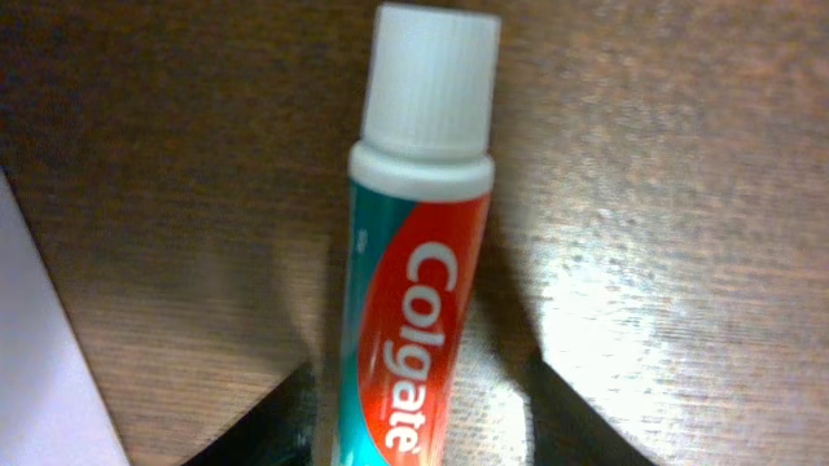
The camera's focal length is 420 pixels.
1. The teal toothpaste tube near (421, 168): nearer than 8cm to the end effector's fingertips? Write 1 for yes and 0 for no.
1
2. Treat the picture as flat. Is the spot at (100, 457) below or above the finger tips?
below
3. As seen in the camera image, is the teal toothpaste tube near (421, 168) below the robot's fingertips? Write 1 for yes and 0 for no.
0
